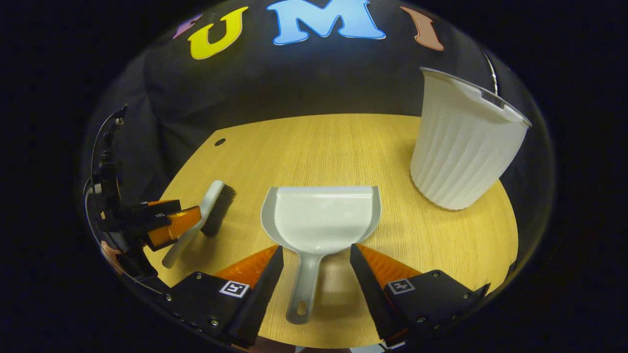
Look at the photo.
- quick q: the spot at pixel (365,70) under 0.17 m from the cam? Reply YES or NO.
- NO.
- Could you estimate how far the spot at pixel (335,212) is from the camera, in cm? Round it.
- 24 cm.
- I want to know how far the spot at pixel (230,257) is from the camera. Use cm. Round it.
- 20 cm.
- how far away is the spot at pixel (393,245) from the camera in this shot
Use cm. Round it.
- 19 cm.
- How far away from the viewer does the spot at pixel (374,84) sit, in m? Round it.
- 0.38 m.
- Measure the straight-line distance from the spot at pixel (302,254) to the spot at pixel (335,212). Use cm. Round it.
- 9 cm.
